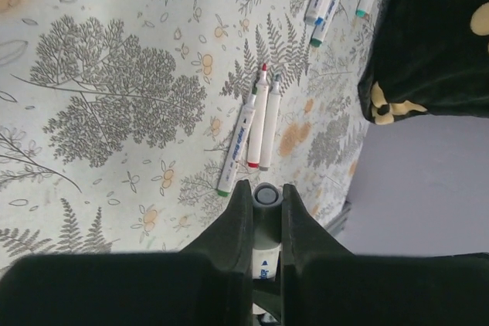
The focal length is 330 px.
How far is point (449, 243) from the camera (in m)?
0.77
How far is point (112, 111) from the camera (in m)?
0.21
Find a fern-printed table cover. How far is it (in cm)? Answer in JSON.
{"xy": [110, 47], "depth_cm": 19.1}
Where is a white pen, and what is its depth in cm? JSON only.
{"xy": [263, 86], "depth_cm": 32.2}
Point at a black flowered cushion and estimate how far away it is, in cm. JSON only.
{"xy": [486, 51], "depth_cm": 48.1}
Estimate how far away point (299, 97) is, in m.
0.41
